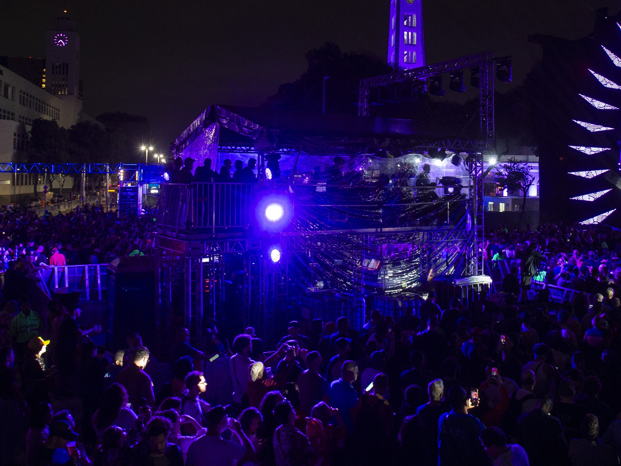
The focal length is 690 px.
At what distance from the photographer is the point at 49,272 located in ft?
53.6

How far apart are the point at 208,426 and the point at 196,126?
12822 millimetres

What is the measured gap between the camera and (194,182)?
1230 centimetres

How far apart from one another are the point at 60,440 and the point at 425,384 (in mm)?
3201

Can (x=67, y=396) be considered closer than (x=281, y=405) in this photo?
No

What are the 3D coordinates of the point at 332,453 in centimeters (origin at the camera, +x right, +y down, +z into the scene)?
(21, 174, 579)

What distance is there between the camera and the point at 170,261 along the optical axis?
1293cm

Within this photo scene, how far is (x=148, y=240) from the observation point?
64.5 ft

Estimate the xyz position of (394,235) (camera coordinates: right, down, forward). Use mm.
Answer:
(1689, 30, 13613)

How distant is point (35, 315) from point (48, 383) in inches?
87.9

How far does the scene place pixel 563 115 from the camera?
32.7 metres

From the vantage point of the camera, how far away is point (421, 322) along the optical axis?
10.1 metres

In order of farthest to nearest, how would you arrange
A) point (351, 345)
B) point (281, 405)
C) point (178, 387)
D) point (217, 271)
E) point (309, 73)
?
point (309, 73) > point (217, 271) > point (351, 345) > point (178, 387) > point (281, 405)

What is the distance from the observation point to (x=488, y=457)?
5327 millimetres

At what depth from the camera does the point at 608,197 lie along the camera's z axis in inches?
1103

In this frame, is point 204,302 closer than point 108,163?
Yes

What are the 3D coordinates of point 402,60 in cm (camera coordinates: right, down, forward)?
(943, -1745, 6820)

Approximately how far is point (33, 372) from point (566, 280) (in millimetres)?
10866

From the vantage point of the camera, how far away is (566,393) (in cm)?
587

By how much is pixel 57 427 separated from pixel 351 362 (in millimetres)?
2564

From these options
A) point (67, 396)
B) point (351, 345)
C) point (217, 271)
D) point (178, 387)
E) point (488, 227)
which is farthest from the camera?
point (488, 227)

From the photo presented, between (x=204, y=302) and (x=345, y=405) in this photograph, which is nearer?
(x=345, y=405)

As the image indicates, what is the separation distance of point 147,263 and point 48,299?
7.09ft
